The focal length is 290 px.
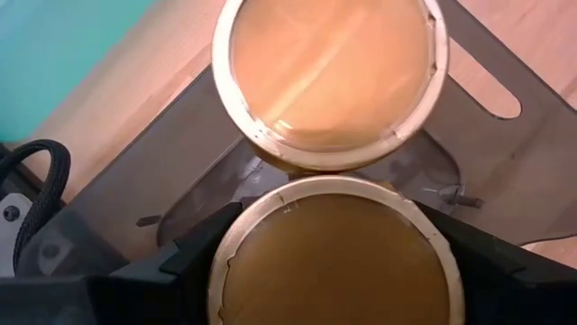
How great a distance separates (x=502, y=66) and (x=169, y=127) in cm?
21.0

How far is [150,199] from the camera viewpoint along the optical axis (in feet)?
0.557

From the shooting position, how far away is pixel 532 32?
18.1cm

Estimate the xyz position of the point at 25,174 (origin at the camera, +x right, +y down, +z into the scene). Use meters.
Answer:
(-0.174, 0.006, 0.189)

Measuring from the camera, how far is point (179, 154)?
0.170 m

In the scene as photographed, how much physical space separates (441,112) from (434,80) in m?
0.134

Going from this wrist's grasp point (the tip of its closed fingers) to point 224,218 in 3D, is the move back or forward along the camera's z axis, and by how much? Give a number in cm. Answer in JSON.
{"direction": "back", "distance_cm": 2.3}

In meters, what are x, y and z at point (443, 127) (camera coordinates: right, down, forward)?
(0.096, -0.024, 0.183)

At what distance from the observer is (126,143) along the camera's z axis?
196 millimetres

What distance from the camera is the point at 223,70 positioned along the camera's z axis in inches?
2.61

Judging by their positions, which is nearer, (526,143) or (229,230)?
(229,230)

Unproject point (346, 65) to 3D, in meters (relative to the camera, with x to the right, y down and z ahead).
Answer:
(0.013, -0.024, 0.069)

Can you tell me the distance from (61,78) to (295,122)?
20.8cm

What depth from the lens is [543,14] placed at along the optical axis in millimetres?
181

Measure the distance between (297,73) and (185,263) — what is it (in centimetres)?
4.9

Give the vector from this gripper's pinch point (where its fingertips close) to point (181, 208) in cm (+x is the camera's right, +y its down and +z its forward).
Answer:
(-7.4, 0.6, 6.0)

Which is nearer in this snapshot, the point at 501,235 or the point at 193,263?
the point at 193,263

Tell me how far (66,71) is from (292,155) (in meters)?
0.209

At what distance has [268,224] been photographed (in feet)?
0.222

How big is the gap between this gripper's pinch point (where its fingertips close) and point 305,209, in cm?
4.3

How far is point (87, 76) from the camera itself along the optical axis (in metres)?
0.199

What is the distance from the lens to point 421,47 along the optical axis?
0.067 m

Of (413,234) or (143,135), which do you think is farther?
(143,135)

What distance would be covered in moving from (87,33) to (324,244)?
218 mm

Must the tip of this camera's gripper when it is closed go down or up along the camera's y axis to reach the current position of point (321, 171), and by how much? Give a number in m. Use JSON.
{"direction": "up", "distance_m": 0.018}
